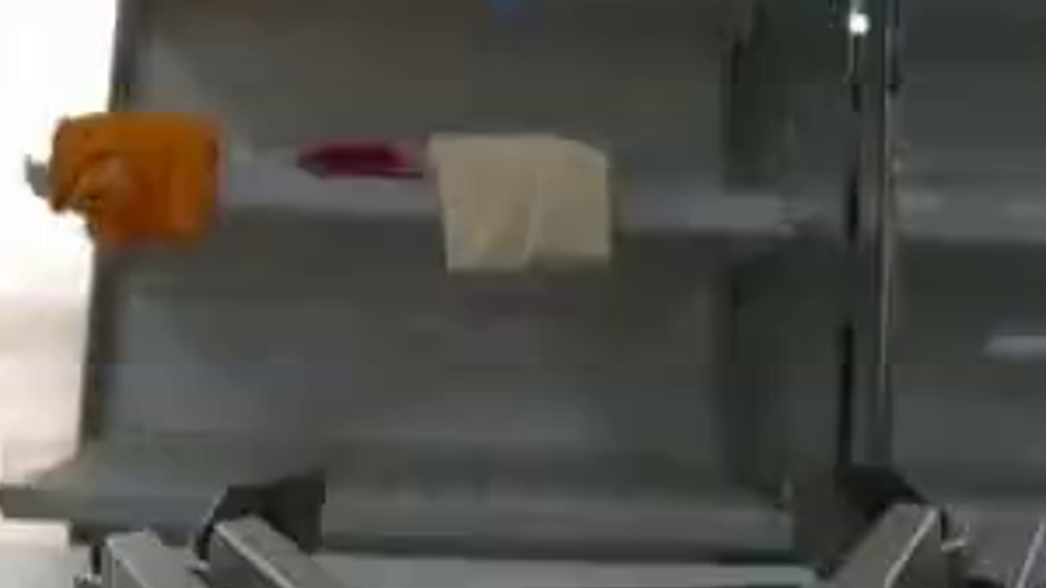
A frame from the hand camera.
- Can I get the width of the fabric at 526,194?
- 7.5 in
